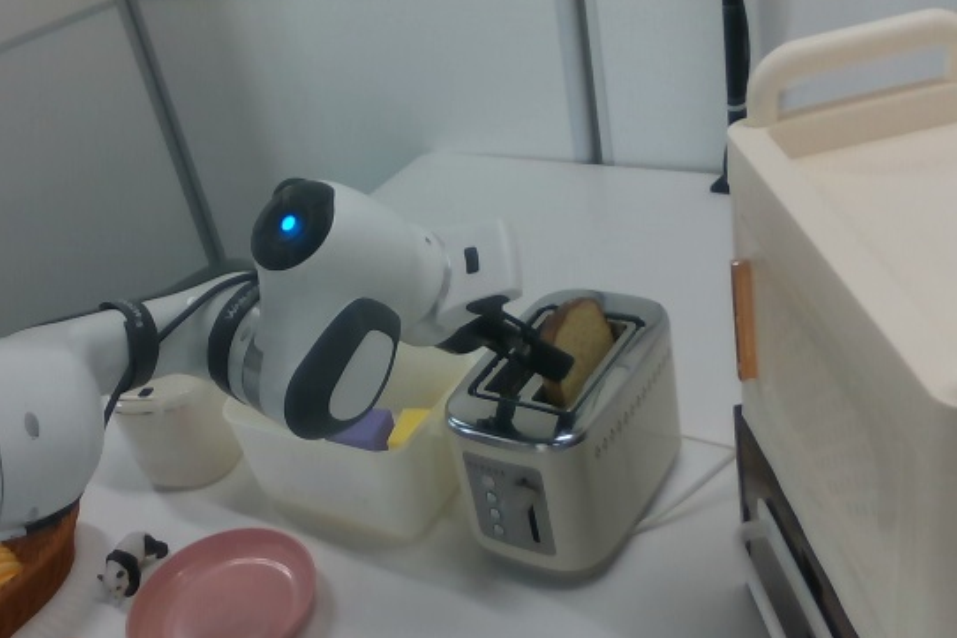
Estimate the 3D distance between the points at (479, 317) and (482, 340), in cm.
2.7
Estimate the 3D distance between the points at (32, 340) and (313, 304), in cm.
18.7
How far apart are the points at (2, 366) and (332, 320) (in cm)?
23.1
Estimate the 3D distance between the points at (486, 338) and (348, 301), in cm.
18.2
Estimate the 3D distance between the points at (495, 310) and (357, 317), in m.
0.176
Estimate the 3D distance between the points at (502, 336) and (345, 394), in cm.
19.7
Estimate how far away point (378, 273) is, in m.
0.750
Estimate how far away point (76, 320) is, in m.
0.726
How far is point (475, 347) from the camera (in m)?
0.891
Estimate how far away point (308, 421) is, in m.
0.756
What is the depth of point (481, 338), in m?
0.884
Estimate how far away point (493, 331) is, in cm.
88.8
